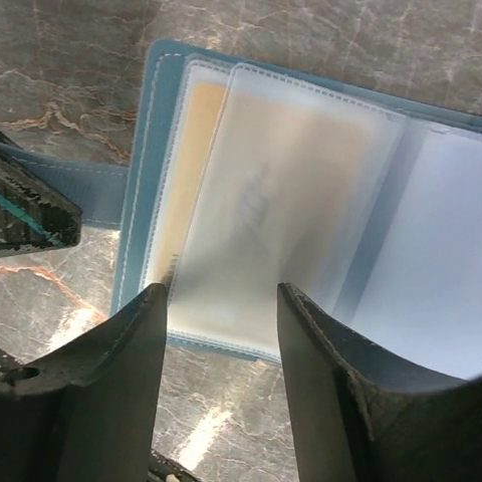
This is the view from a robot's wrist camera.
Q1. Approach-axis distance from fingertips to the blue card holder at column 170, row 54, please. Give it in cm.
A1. 3.9

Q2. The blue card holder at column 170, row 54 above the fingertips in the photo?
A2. yes

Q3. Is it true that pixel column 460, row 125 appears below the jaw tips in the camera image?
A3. no

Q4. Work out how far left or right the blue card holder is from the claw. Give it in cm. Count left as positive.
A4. 1.5

